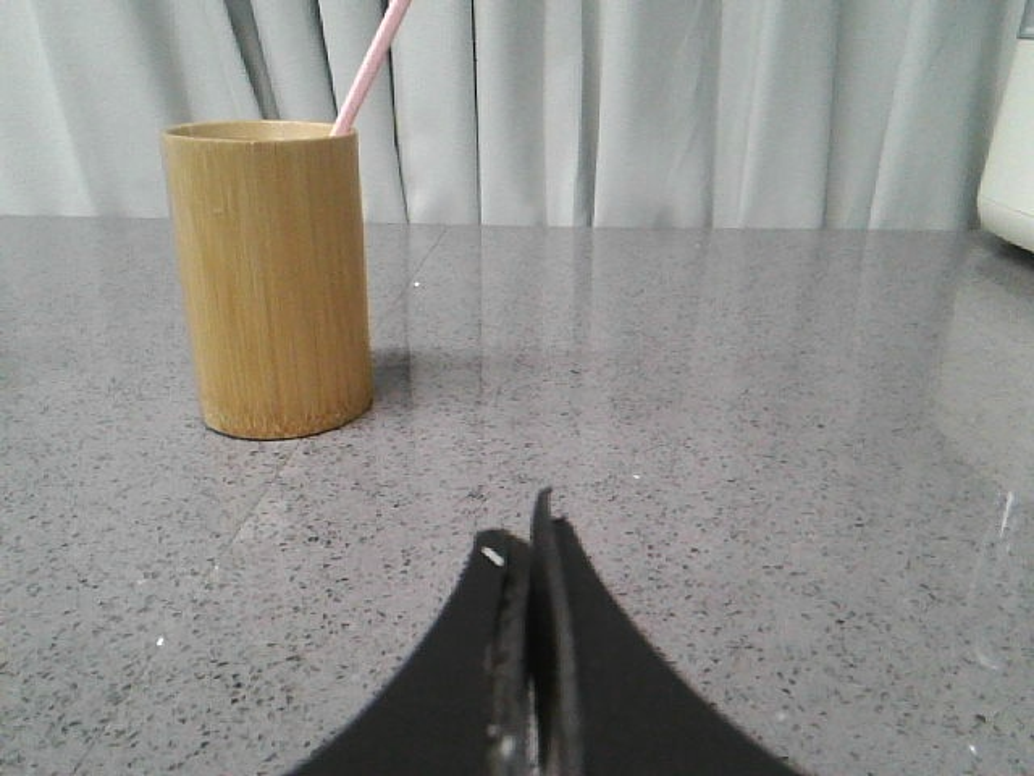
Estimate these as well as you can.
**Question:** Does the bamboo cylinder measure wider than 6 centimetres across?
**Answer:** Yes.

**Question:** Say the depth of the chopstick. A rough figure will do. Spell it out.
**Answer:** Thirty-five centimetres.

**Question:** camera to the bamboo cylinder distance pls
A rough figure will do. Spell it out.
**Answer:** Thirty-three centimetres.

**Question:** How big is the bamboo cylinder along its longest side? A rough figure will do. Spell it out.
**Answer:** Fifteen centimetres.

